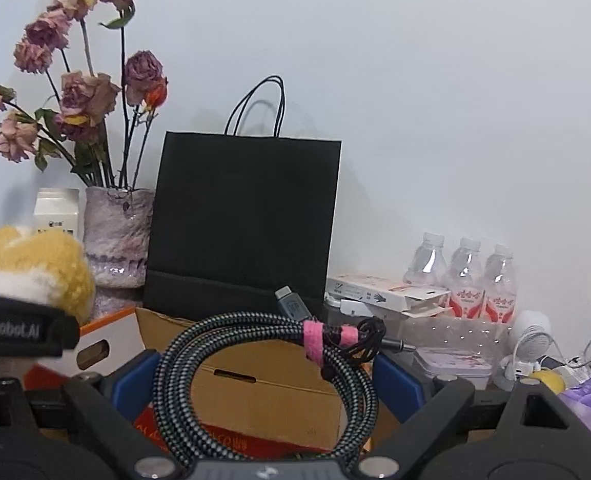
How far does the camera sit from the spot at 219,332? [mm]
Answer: Close to 142 mm.
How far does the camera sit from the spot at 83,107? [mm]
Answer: Close to 408 mm.
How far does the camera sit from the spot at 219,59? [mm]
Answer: Close to 591 mm.
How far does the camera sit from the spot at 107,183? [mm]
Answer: Close to 499 mm.
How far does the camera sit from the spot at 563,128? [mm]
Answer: Close to 531 mm.
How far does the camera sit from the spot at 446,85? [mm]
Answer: Close to 554 mm.
